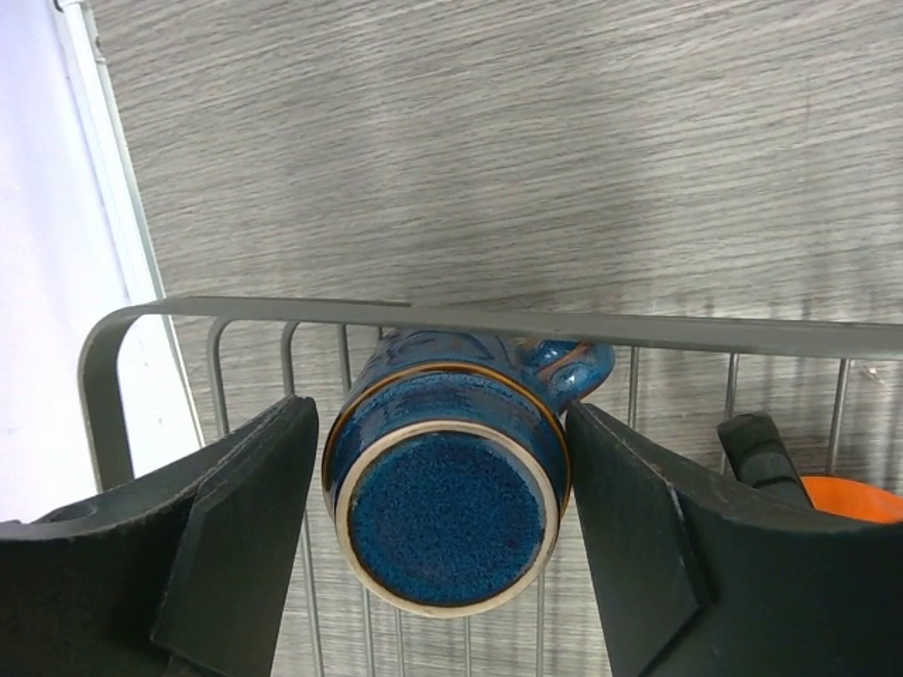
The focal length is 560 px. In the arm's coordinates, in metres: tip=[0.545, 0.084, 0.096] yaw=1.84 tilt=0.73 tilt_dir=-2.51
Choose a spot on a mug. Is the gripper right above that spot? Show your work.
Mug: pixel (446, 464)
Spot straight below the gripper: (440, 409)
Offset right in the image ≈ 0.011 m
Offset up in the image ≈ -0.001 m
Image right, in the arm's axes = (cos(yaw), sin(yaw)) = (cos(1.84), sin(1.84)) = (-0.266, 0.964)
Image up, in the arm's axes = (-sin(yaw), cos(yaw)) = (-0.964, -0.266)
Move = offset right × image right + offset up × image up = 0.011 × (-0.266, 0.964) + (-0.001) × (-0.964, -0.266) = (-0.002, 0.011) m
Goal = tip + move = (0.545, 0.084) + (-0.002, 0.011) = (0.543, 0.095) m
Distance to move = √((-0.002)² + 0.011²) = 0.011 m
Lined up (within 0.02 m)? 0.011 < 0.02, so yes
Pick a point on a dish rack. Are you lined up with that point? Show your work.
Dish rack: pixel (107, 457)
Spot straight below the gripper: (440, 409)
Offset right in the image ≈ -0.074 m
Offset up in the image ≈ -0.008 m
Image right, in the arm's axes = (cos(yaw), sin(yaw)) = (cos(1.84), sin(1.84)) = (-0.266, 0.964)
Image up, in the arm's axes = (-sin(yaw), cos(yaw)) = (-0.964, -0.266)
Move = offset right × image right + offset up × image up = -0.074 × (-0.266, 0.964) + (-0.008) × (-0.964, -0.266) = (0.027, -0.069) m
Goal = tip + move = (0.545, 0.084) + (0.027, -0.069) = (0.572, 0.015) m
Distance to move = √(0.027² + (-0.069)²) = 0.074 m
Lined up (within 0.02 m)? 0.074 ≥ 0.02, so no
